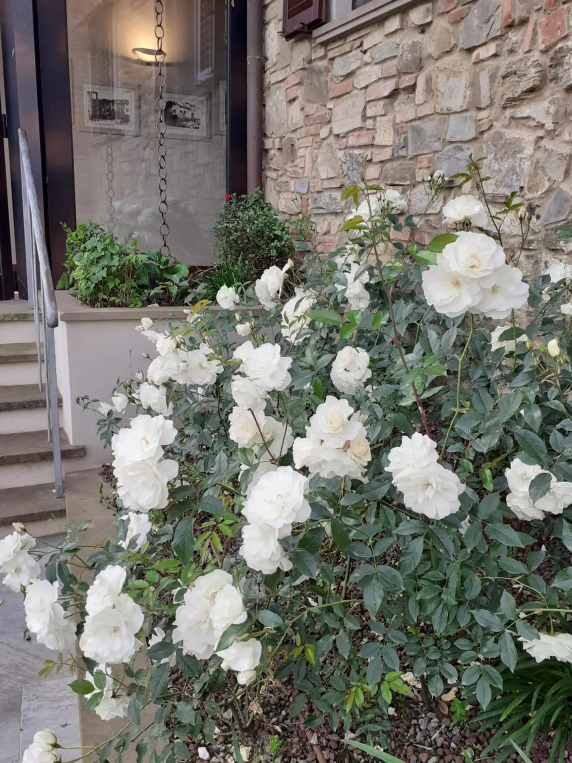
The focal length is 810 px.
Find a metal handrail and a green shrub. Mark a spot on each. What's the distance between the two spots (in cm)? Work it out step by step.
Metal handrail: pixel (45, 298), depth ≈ 261.7 cm
Green shrub: pixel (120, 271), depth ≈ 313.3 cm
Offset in the image plane ≈ 21.0 cm
Depth offset = 313.3 - 261.7 = 51.6 cm
Total distance = √(offset in the image plane² + depth offset²) = √(21.0² + 51.6²) = 55.7 cm
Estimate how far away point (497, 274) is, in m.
1.56
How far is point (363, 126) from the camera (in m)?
3.07
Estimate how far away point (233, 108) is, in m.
3.77
